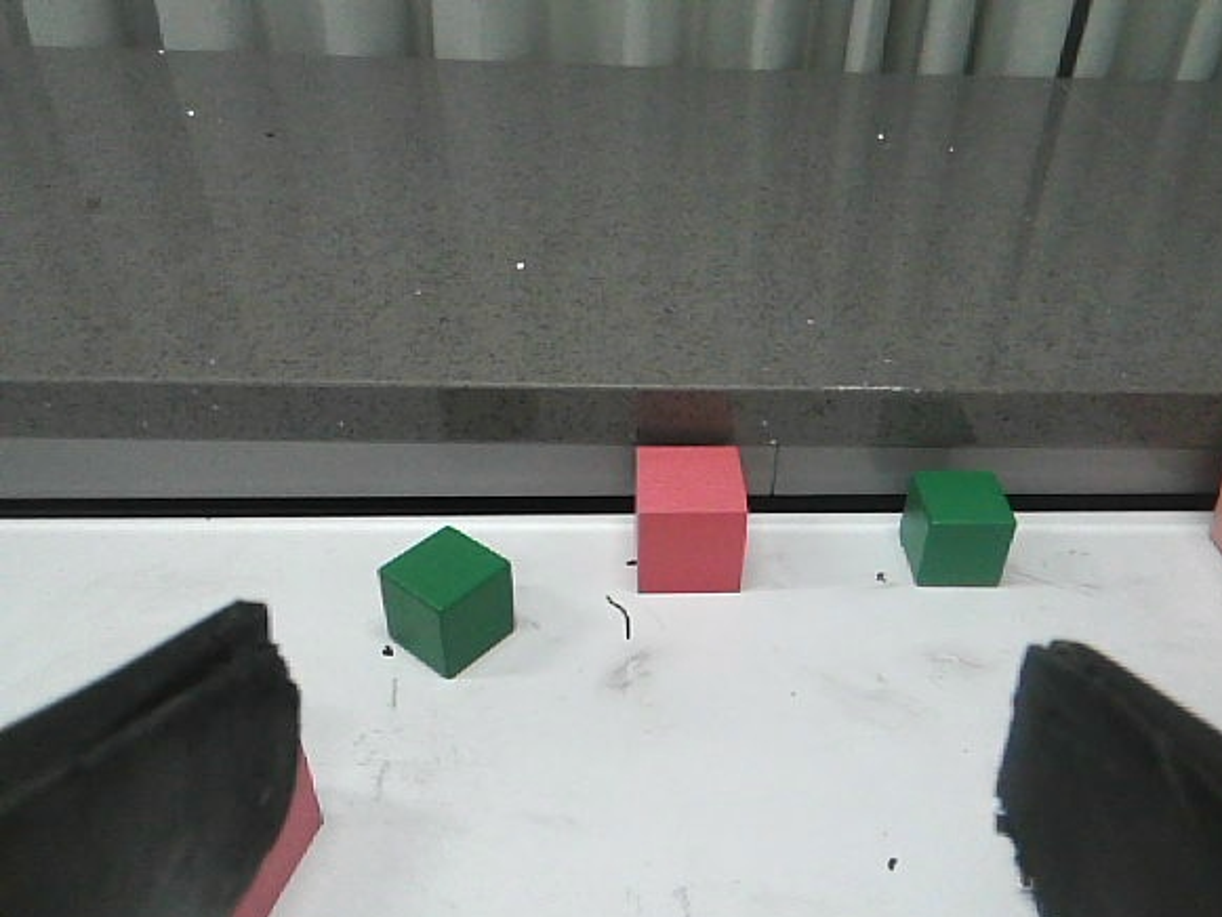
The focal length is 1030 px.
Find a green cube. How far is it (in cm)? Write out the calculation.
Location: (451, 587)
Endpoints: (396, 638), (501, 557)
Apparent span = √((501 − 396)² + (638 − 557)²) = 133 px
True span ≈ 7.0 cm
Distance = focal length × true span / apparent span = 1030 × 7.0 / 133 = 54.2 cm
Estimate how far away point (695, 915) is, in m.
0.43
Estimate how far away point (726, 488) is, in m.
0.56
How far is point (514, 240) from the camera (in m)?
0.73
